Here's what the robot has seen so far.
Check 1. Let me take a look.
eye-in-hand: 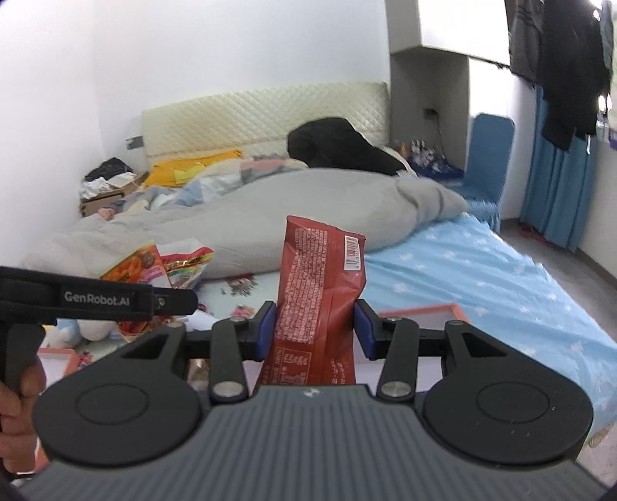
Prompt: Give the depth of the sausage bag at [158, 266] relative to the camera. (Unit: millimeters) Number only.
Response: 182

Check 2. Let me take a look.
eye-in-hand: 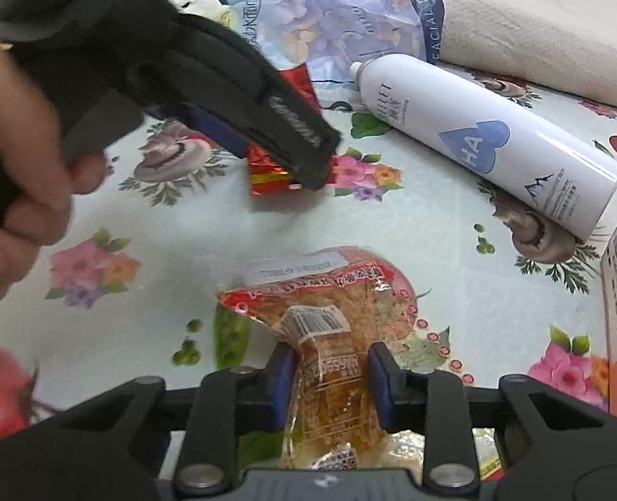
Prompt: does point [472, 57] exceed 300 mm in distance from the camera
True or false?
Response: True

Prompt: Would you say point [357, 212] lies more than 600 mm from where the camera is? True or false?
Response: False

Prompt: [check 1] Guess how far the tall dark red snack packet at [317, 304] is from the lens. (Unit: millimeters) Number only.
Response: 142

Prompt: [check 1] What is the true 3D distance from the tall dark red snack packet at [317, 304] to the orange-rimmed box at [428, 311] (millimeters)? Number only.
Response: 341

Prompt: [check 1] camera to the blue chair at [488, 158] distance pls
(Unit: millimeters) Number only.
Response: 1482

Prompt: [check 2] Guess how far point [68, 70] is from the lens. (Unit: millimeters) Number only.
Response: 120

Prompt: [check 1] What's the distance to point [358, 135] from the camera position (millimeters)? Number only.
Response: 1204

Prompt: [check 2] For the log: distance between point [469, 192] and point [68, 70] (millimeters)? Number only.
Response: 248

